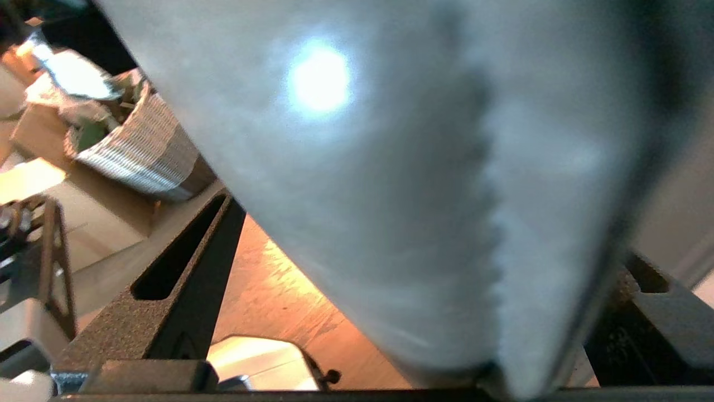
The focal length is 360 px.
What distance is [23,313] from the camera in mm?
370

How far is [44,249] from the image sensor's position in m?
0.449

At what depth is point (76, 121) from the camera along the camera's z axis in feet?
3.320

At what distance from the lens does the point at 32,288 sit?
40.6 cm

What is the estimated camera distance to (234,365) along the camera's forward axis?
59.8 centimetres

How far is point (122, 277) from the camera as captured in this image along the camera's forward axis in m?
1.094

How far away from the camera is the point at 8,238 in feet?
1.491
